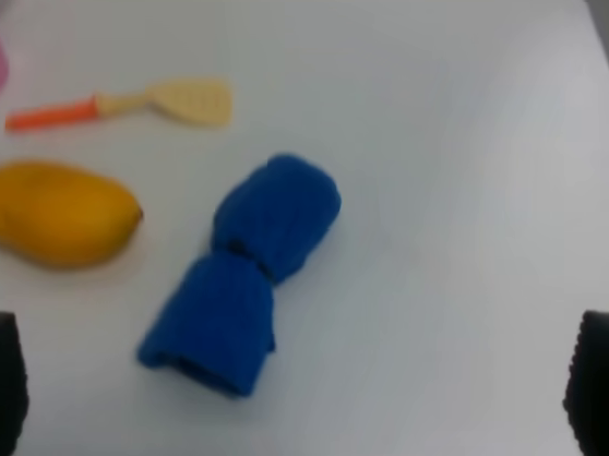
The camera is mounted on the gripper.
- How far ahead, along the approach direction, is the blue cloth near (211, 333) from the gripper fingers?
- 214 millimeters forward.
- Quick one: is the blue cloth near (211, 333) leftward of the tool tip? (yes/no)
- Yes.
